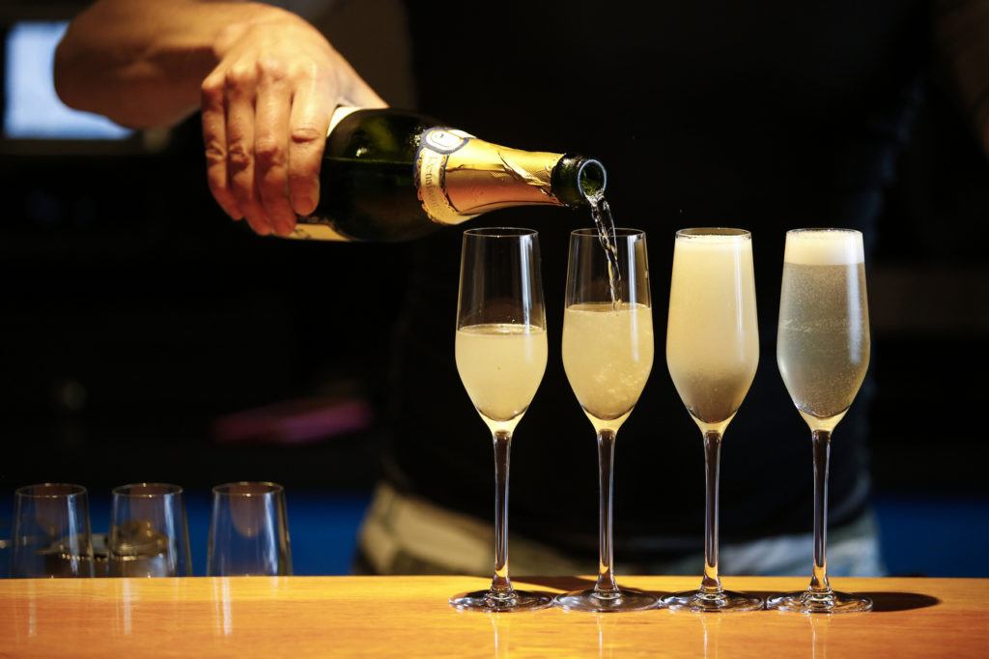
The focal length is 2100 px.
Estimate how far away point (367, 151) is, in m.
1.409
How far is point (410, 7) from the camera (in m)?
1.548
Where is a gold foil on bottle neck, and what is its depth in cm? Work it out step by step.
Position in the image: (498, 177)
Edge pixels: (445, 179), (551, 175)
Size in the image = √((551 - 445)² + (179 - 175)²) = 106 px
True size ≈ 6.7 cm
Distance = focal length · true size / size in the image = 2100 · 6.7 / 106 = 132.7 cm
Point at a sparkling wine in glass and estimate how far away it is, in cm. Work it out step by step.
Position in the image: (823, 371)
Edge pixels: (820, 612), (826, 229)
Size in the image = √((826 - 820)² + (612 - 229)²) = 383 px
True size ≈ 22.1 cm
Distance = focal length · true size / size in the image = 2100 · 22.1 / 383 = 121.2 cm
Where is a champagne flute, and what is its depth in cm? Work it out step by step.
Position in the image: (500, 374)
Edge pixels: (500, 229), (500, 609)
Size in the image = 609 - 229 = 380 px
True size ≈ 22.2 cm
Distance = focal length · true size / size in the image = 2100 · 22.2 / 380 = 122.7 cm
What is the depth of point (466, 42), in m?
1.538
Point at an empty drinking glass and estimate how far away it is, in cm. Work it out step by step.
Position in the image: (248, 530)
Edge pixels: (248, 483), (249, 574)
Size in the image = √((249 - 248)² + (574 - 483)²) = 91 px
True size ≈ 5.6 cm
Distance = focal length · true size / size in the image = 2100 · 5.6 / 91 = 129.2 cm
